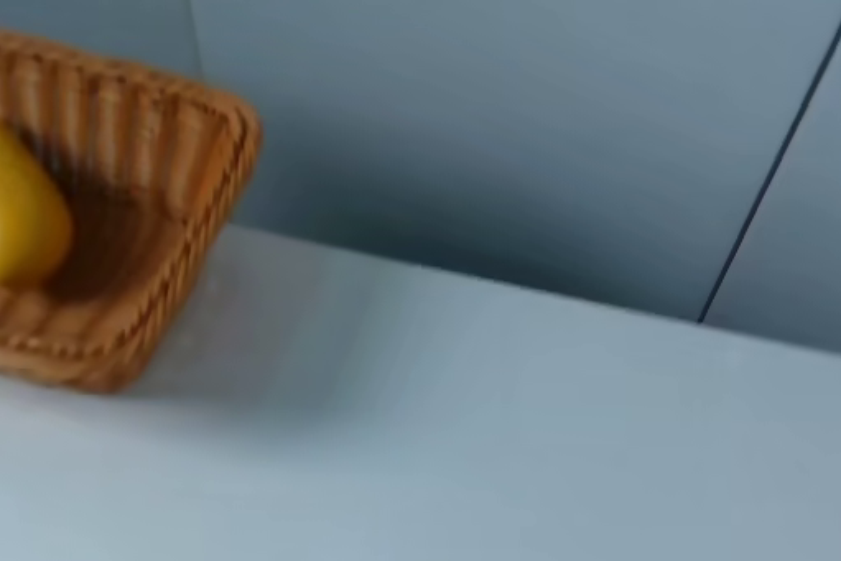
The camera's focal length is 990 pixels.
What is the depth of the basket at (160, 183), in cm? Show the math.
True size ~ 18.8 cm
Opposite edges: (50, 384), (134, 62)
Size in the image = sqrt((134 - 50)**2 + (384 - 62)**2) = 333 px
Distance from the camera = focal length * true size / size in the image = 990 * 18.8 / 333 = 55.9 cm
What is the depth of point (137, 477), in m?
0.53
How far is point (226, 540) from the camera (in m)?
0.52
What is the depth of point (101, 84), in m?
0.56
